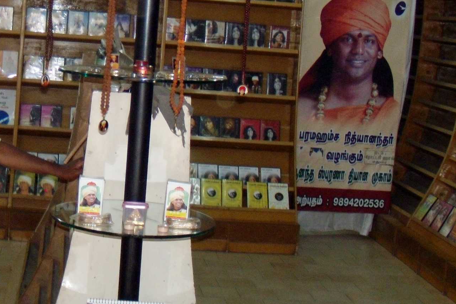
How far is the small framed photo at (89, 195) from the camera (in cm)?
255.8
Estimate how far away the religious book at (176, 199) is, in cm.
269.5
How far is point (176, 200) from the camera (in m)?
2.686
